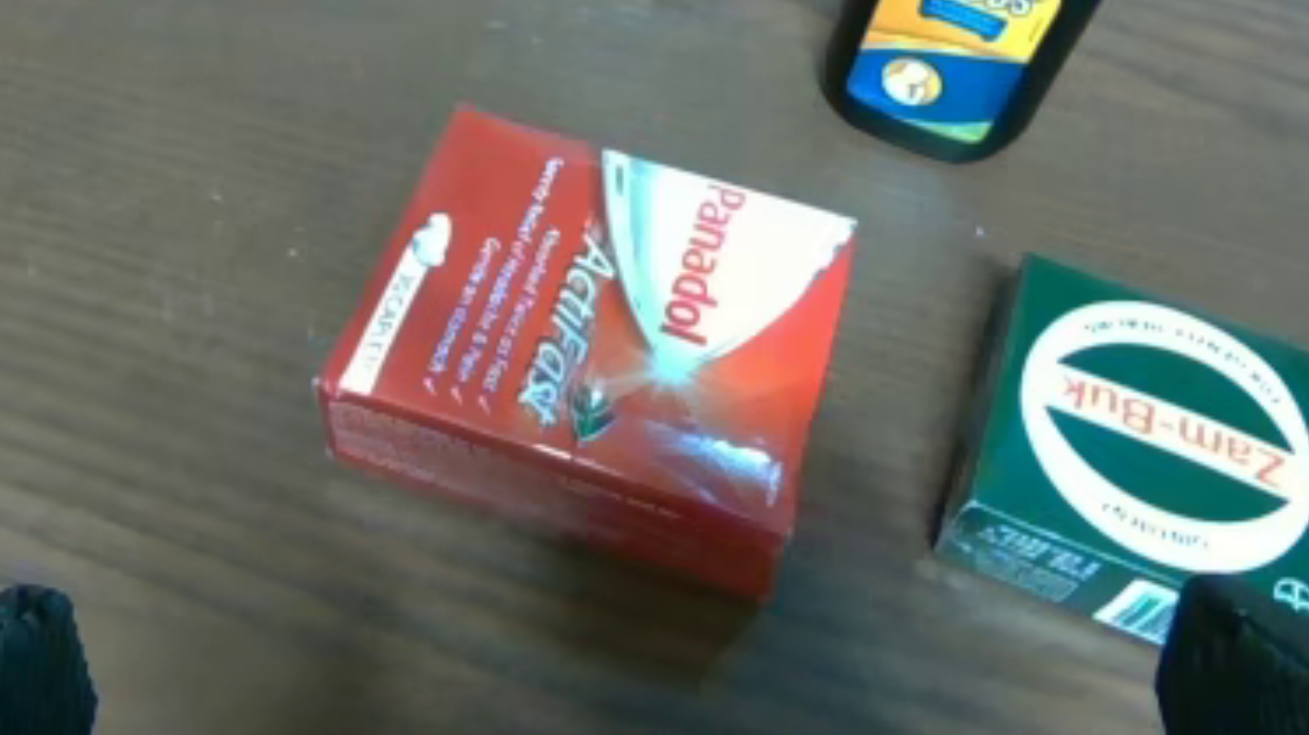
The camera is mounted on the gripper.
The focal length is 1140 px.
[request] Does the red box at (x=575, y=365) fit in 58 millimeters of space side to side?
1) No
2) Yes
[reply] 1) No
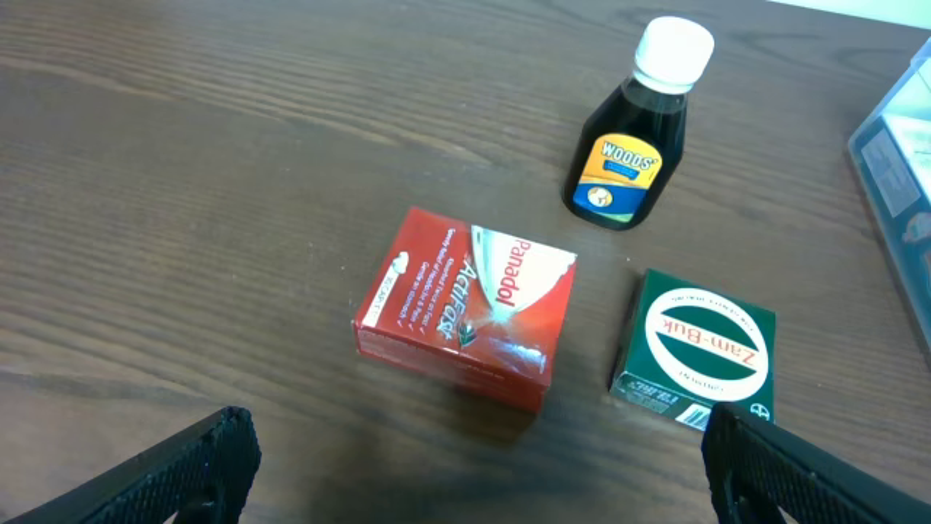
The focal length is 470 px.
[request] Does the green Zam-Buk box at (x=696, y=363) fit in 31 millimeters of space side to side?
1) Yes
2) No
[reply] 2) No
